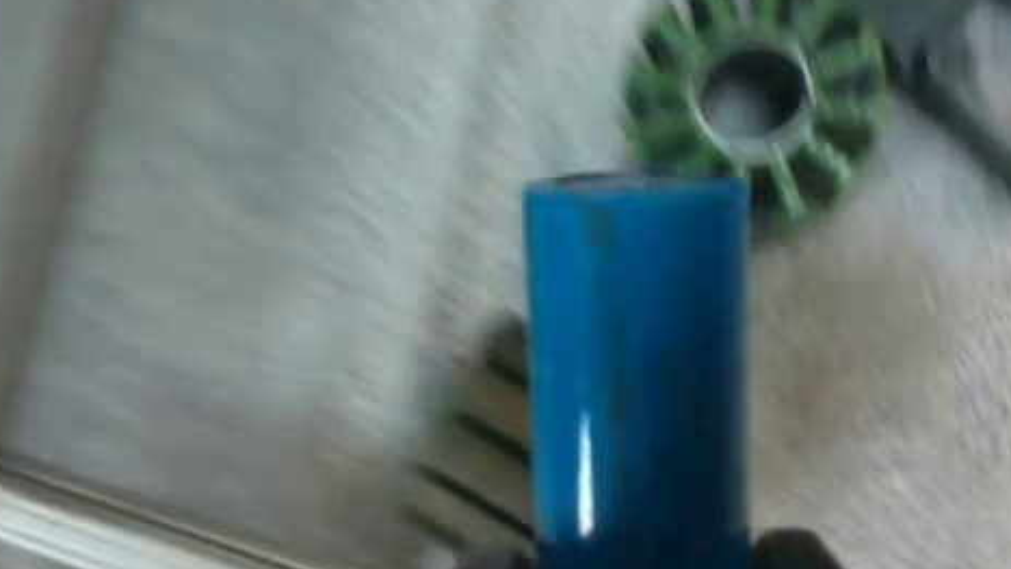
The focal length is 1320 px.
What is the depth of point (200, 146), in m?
0.236
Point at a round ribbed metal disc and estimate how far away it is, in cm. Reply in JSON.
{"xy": [760, 22], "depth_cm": 18.7}
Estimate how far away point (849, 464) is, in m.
0.223
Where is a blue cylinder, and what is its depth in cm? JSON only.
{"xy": [635, 260], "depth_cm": 7.8}
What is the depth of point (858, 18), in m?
0.188
